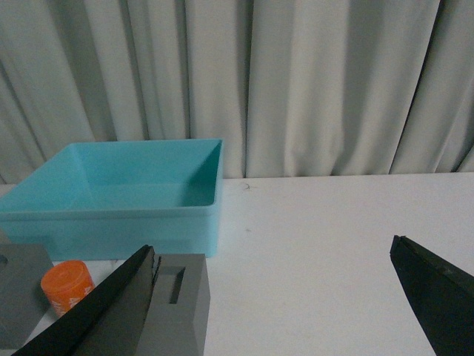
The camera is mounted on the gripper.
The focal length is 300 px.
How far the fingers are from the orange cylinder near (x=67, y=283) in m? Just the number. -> 0.300
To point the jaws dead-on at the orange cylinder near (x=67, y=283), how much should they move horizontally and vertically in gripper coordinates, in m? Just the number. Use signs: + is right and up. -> [-0.192, -0.183]
